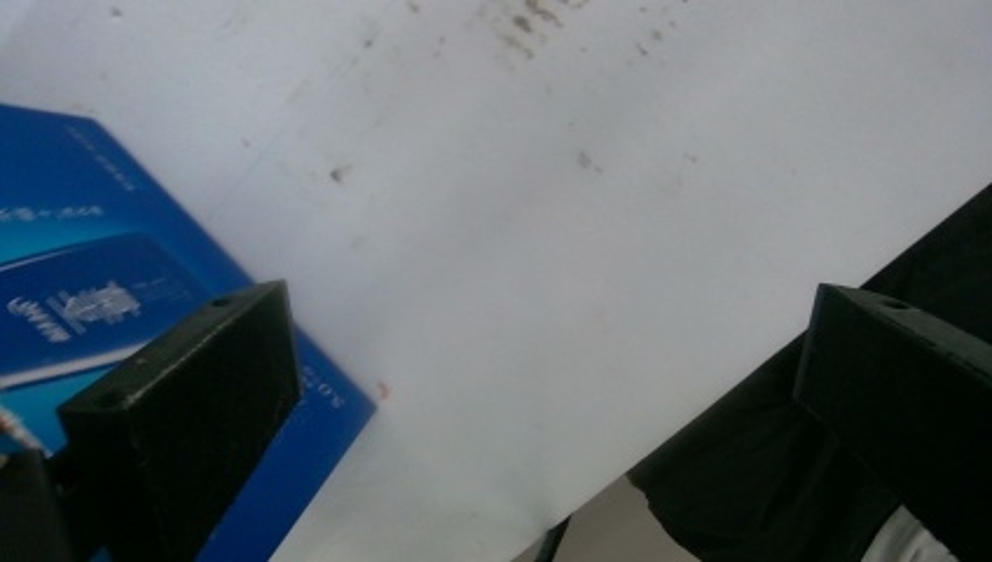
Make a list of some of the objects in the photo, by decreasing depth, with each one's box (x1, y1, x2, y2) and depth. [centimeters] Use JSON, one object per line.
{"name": "black cloth", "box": [629, 187, 992, 562], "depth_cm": 43.8}
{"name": "blue box", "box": [0, 105, 374, 560], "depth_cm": 22.4}

